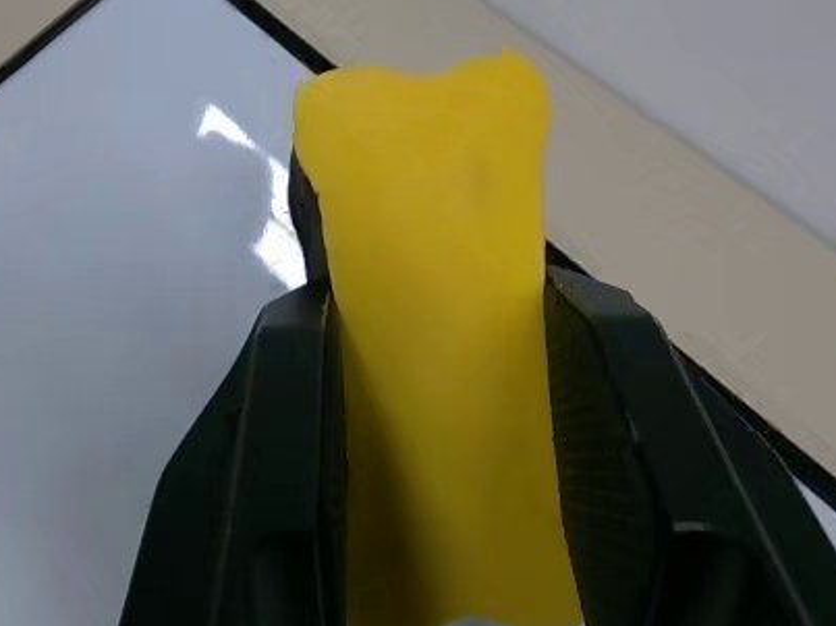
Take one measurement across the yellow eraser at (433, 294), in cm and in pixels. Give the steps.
True size ≈ 6.3 cm
Endpoints: (417, 76), (459, 621)
Size in the image = √((459 - 417)² + (621 - 76)²) = 547 px
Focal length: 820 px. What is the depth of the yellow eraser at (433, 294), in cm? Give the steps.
Distance from the camera = focal length × true size / size in the image = 820 × 6.3 / 547 = 9.4 cm
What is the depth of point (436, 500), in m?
0.089
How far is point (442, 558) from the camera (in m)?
0.087
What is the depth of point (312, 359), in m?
0.075
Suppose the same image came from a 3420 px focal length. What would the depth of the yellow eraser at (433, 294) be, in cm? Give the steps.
Distance from the camera = focal length × true size / size in the image = 3420 × 6.3 / 547 = 39.4 cm
